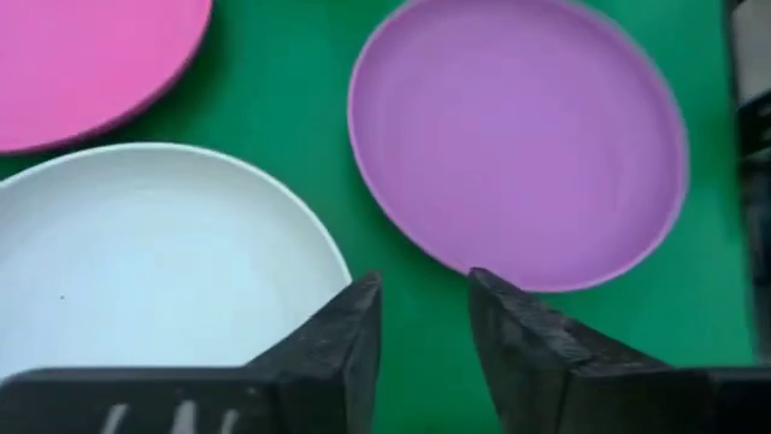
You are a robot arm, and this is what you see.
The horizontal offset in the image from the tool tip to the purple plate at pixel [518, 133] is 0.070 m to the right.
Straight-line range from the fingertips to the white plate at pixel [143, 252]: 0.154 m.
The along-axis distance from the fingertips to the purple plate at pixel [518, 133] works out to 0.150 m.
Measured in the wrist cam image, the purple plate at pixel [518, 133]'s vertical distance from the end effector's aim line is 0.024 m up.
